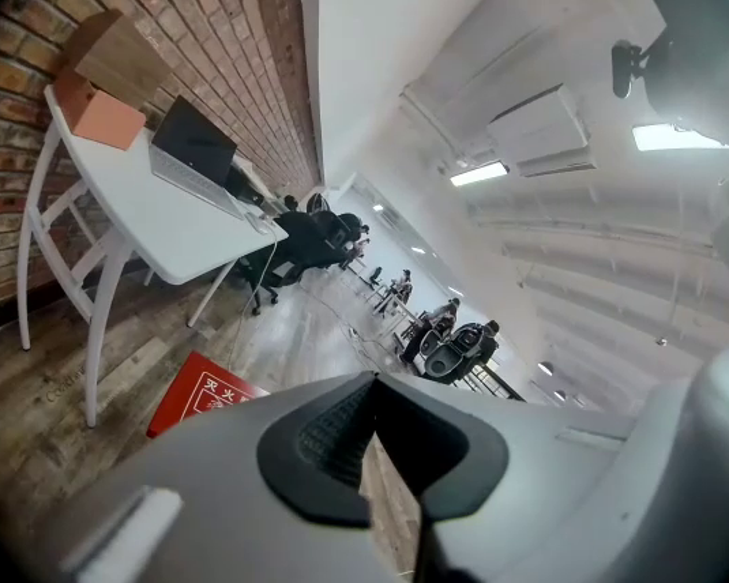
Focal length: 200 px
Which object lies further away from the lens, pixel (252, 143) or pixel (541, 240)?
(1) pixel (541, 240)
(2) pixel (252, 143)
1
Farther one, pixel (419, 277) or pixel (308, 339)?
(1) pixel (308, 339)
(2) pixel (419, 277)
2
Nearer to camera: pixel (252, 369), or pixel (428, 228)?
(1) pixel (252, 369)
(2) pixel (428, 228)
1
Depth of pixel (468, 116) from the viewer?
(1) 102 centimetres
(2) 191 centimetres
2
